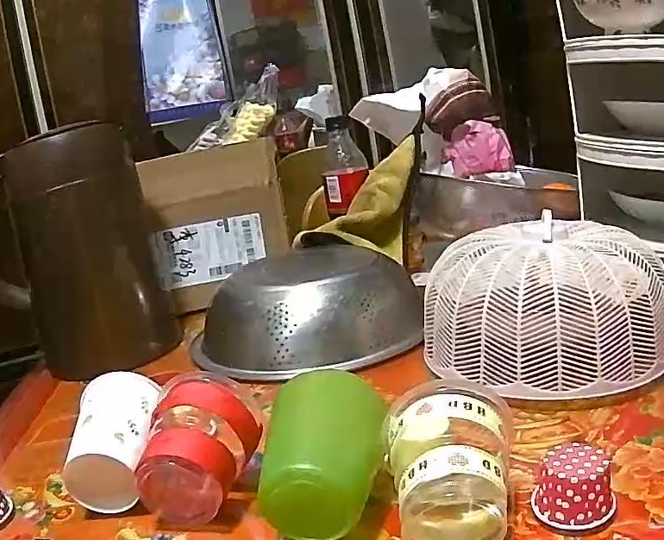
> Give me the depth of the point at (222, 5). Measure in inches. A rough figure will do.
45in
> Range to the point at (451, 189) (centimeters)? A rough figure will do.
77cm
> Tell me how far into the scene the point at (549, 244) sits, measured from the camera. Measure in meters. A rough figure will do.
0.49m
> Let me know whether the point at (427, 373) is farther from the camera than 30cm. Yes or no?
yes
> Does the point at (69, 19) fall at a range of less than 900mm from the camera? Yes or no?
no
